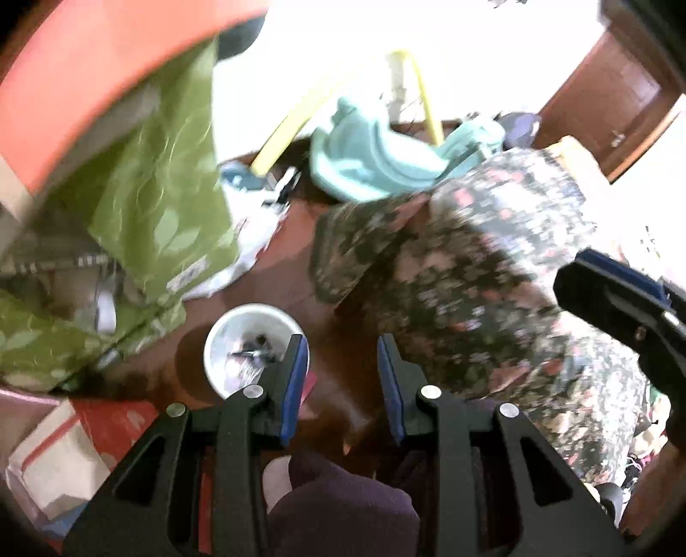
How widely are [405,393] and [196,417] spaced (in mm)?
69

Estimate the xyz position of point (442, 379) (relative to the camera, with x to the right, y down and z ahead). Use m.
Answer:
(0.164, 0.171, 0.391)

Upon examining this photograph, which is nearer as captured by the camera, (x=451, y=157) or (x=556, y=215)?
(x=556, y=215)

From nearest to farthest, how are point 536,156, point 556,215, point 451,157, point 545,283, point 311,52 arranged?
point 545,283, point 556,215, point 536,156, point 311,52, point 451,157

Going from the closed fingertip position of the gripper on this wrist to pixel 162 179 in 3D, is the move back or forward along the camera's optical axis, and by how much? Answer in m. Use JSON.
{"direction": "forward", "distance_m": 0.023}

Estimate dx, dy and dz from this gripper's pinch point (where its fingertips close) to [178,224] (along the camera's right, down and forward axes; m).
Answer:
(-0.152, -0.083, 0.075)

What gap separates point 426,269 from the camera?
32.7 cm

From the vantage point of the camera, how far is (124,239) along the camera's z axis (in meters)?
0.165

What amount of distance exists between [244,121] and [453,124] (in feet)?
4.410

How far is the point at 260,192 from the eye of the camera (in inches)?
27.41

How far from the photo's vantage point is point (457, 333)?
0.327 m

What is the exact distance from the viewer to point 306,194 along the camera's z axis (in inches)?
32.99

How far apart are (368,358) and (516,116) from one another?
82.51 inches

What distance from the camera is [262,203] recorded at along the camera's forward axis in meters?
0.717

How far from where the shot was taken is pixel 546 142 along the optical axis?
6.160ft

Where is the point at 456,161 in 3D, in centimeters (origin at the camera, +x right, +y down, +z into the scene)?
(36.9, -37.7, 74.5)

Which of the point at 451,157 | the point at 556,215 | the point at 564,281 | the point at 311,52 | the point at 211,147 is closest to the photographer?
the point at 564,281

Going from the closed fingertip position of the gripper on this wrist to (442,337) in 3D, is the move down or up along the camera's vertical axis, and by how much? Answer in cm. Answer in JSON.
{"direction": "down", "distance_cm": 5.2}

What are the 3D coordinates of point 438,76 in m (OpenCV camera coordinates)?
(0.432, -0.911, 0.882)

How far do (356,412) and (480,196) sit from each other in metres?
0.564

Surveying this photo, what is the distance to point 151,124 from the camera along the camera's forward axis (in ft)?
0.364

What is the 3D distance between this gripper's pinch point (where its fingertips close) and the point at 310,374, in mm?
536

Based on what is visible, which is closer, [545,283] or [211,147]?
[211,147]

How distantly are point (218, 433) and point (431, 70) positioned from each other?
1.271 m

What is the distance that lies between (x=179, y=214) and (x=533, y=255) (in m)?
0.421

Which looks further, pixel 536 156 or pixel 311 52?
pixel 311 52

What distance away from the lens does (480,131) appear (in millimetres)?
645
